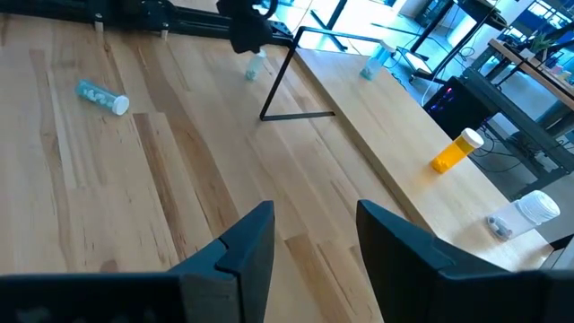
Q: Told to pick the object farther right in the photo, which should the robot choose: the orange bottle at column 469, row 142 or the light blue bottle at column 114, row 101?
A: the orange bottle
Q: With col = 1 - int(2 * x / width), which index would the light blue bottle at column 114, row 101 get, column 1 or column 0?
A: column 1
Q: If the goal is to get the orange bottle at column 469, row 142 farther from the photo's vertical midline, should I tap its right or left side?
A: left
